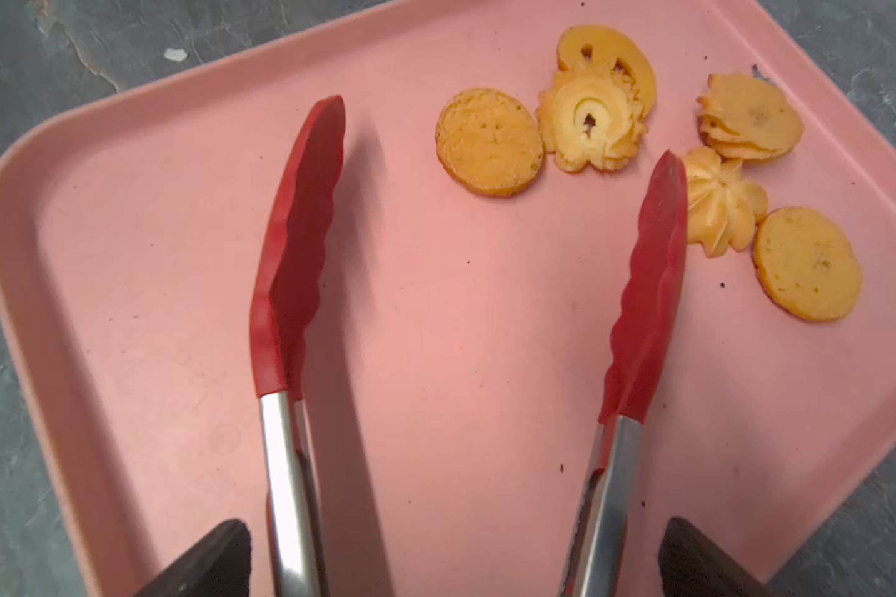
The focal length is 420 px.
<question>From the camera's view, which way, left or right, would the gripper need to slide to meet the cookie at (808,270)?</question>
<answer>right</answer>
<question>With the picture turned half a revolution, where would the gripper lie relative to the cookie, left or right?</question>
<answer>right</answer>
